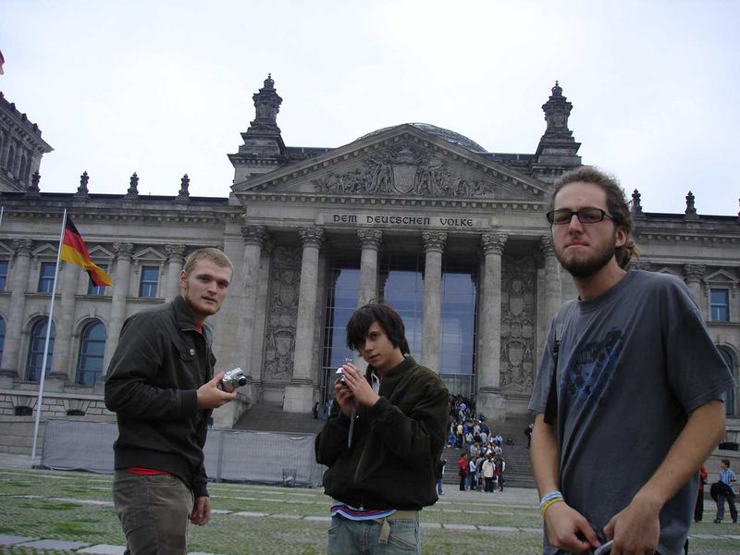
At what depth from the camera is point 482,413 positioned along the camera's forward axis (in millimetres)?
42906

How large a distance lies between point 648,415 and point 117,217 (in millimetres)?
52398

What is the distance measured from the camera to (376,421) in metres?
4.30

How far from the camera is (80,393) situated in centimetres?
4828

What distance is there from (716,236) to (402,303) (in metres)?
21.8

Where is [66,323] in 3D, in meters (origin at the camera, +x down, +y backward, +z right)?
(3.22, -50.22, -21.39)

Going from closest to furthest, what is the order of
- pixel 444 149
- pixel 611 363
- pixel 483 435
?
pixel 611 363 < pixel 483 435 < pixel 444 149

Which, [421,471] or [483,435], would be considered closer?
[421,471]

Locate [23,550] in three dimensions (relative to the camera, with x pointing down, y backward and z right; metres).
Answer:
(2.97, -7.75, -3.76)

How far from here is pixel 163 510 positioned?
4.14 meters

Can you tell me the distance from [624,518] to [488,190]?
145 ft

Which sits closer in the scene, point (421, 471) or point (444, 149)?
point (421, 471)

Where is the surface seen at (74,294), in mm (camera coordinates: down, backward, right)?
(1226, -51094, -21165)

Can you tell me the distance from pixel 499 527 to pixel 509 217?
3347 cm

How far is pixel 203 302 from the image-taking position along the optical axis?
15.7 feet

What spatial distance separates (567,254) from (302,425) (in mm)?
38984

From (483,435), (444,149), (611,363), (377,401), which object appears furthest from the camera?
(444,149)

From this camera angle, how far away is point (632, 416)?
10.6ft

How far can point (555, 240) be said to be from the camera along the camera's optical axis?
374 cm

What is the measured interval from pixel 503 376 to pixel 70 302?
101ft

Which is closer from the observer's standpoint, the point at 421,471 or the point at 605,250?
the point at 605,250

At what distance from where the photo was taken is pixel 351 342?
488cm

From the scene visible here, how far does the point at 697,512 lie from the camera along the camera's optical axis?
1970 centimetres
